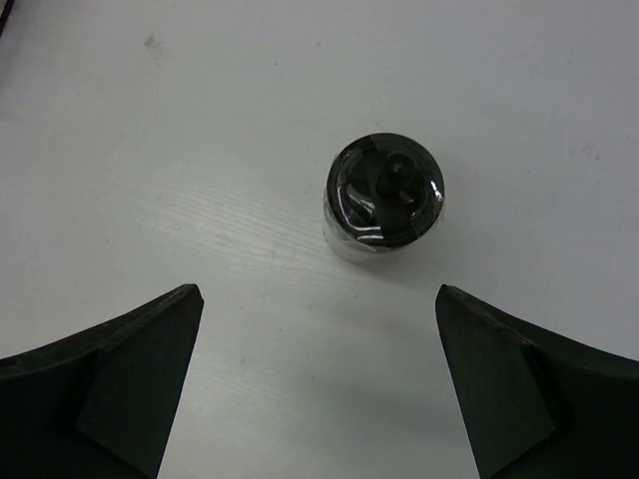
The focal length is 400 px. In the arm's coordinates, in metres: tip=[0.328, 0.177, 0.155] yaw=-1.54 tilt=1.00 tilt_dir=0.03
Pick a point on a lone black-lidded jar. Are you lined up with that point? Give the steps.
Lone black-lidded jar: at (384, 195)
Where the gripper would land if lowered vertically: (320, 294)
Offset right in the image ≈ 0.033 m
Offset up in the image ≈ 0.047 m
Image right, in the arm's axes = (cos(yaw), sin(yaw)) = (cos(-1.54), sin(-1.54)) = (0.031, -1.000)
Image up, in the arm's axes = (-sin(yaw), cos(yaw)) = (1.000, 0.031)
Move = offset right · image right + offset up · image up = 0.033 · (0.031, -1.000) + 0.047 · (1.000, 0.031) = (0.048, -0.032) m
Target = tip + move = (0.328, 0.177) + (0.048, -0.032) = (0.376, 0.145) m
Length of the move = √(0.048² + (-0.032)²) = 0.058 m
Lined up (within 0.02 m)? 0.058 ≥ 0.02, so no
